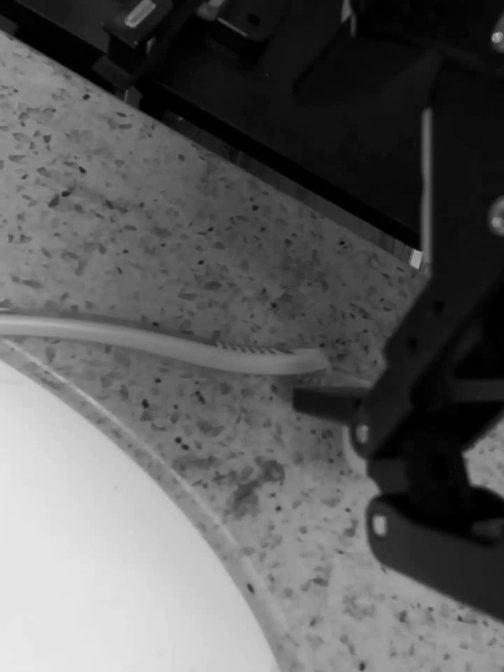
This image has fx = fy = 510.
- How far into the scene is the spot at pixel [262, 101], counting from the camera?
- approx. 28.8 cm
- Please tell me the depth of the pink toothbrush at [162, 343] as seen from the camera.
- approx. 16.5 cm
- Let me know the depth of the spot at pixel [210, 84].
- approx. 28.0 cm
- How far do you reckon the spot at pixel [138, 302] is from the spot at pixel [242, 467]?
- approx. 6.5 cm
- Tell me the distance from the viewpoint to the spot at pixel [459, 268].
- approx. 7.8 cm
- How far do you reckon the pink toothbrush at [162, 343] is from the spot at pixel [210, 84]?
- approx. 17.9 cm
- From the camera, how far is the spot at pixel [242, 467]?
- approx. 17.1 cm
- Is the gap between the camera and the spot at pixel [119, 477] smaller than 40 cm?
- yes
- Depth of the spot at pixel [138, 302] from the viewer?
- approx. 17.2 cm
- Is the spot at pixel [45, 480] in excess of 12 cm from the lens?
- yes
